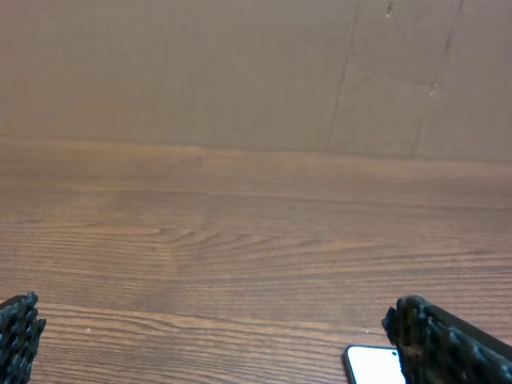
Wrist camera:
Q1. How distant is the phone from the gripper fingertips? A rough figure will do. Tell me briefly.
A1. Right now, the phone is 4 centimetres from the gripper tips.

